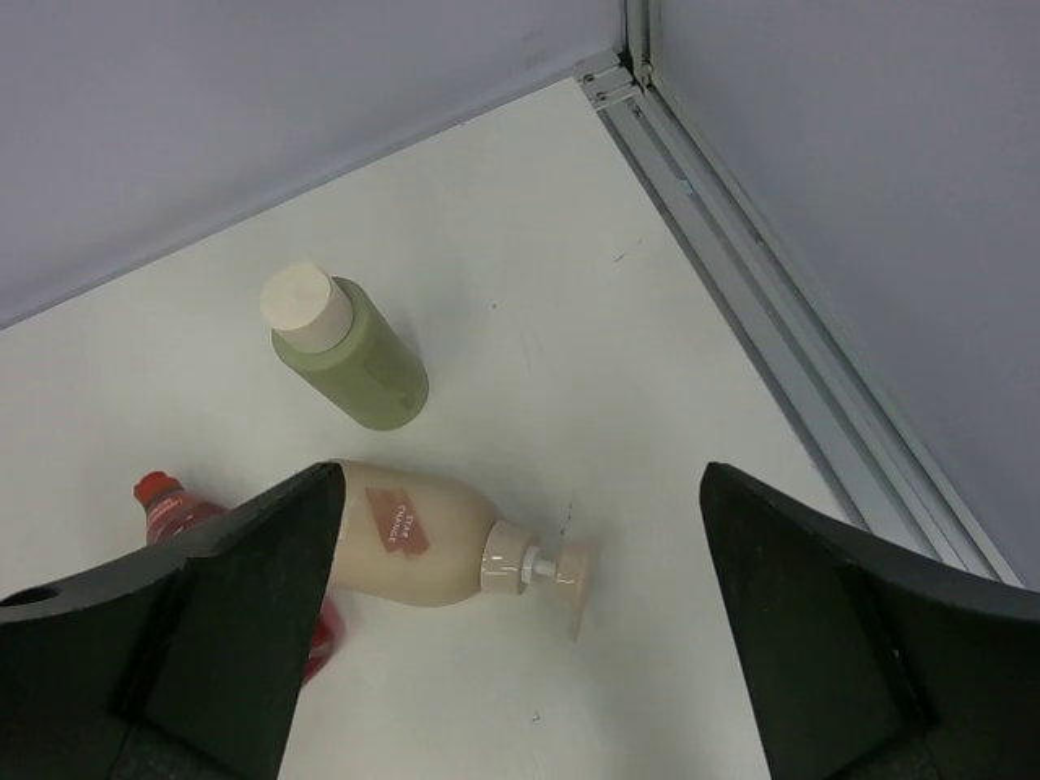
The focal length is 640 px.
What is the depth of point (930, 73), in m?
0.32
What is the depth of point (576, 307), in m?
0.52
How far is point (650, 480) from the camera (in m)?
0.46
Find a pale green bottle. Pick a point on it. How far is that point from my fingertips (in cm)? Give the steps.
Where the fingertips would meet: pixel (518, 480), depth ≈ 14.9 cm
Pale green bottle: pixel (330, 333), depth ≈ 38.7 cm
Forward = object depth - fingertip depth = 38.7 - 14.9 = 23.8 cm
Right of the fingertips ≈ -11.7 cm
Down from the fingertips ≈ -5.8 cm
Straight-line distance = √(forward² + right² + down²) = √(23.8² + (-11.7)² + (-5.8)²) = 27.1 cm
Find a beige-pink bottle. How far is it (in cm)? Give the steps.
Pixel: (424, 543)
Edge pixels: (447, 603), (471, 487)
Size in pixels = √((471 - 447)² + (603 - 487)²) = 118 px
Actual size ≈ 7.7 cm
Distance from the camera = focal length × actual size / size in pixels = 640 × 7.7 / 118 = 41.8 cm
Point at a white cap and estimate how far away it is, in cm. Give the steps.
Pixel: (304, 307)
Edge pixels: (274, 276), (338, 341)
Size in pixels = √((338 - 274)² + (341 - 276)²) = 91 px
Actual size ≈ 5.5 cm
Distance from the camera = focal length × actual size / size in pixels = 640 × 5.5 / 91 = 38.7 cm
